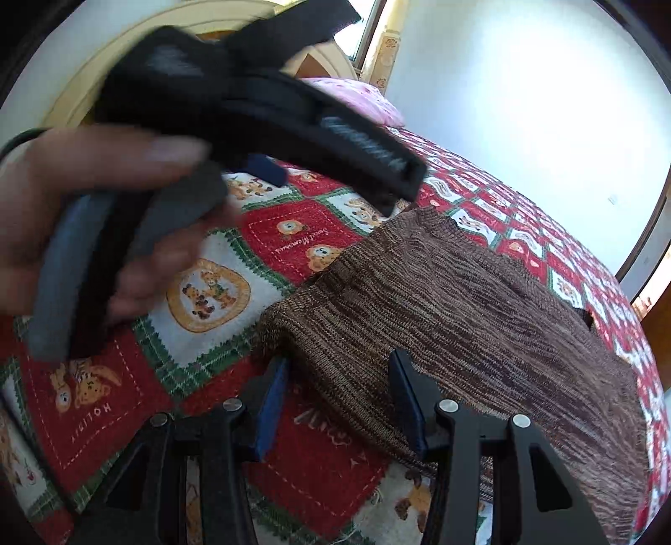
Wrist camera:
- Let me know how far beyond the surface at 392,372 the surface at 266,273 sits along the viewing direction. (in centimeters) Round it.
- ~5 cm
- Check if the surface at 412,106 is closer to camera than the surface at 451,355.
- No
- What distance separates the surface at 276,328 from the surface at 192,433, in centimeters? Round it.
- ~7 cm
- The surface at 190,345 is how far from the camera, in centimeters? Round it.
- ~11 cm
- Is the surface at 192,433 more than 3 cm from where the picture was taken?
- Yes
